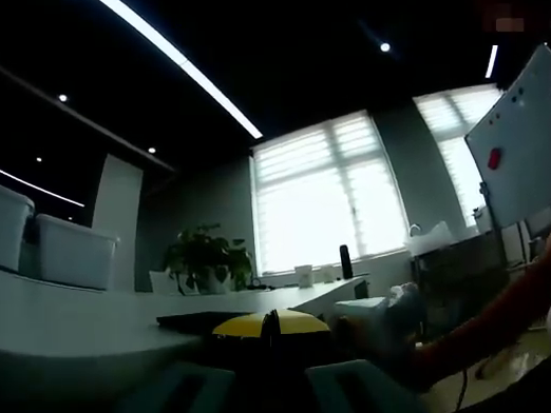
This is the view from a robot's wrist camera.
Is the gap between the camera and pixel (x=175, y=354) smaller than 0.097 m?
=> yep
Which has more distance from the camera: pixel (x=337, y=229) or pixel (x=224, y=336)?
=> pixel (x=337, y=229)
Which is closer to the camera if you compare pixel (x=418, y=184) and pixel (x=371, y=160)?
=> pixel (x=418, y=184)
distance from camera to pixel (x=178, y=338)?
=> about 0.08 m
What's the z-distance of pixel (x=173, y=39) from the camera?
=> about 1.34 m
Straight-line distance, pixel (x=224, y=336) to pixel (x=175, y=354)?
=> about 0.02 m
